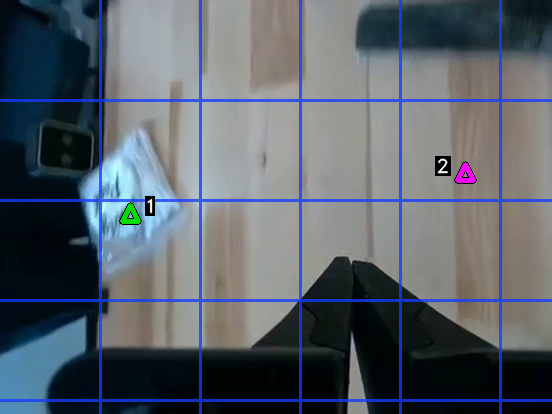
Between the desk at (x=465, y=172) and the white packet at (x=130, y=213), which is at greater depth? the white packet
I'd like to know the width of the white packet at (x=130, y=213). 7.5 cm
